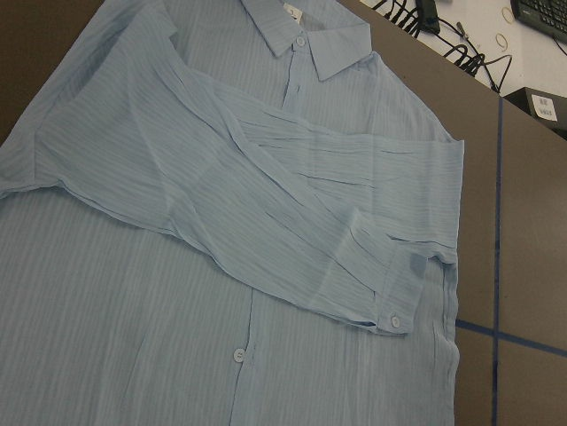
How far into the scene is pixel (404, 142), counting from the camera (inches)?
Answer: 22.1
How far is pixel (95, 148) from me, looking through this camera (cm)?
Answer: 35.8
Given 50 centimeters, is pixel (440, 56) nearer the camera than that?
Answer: No.
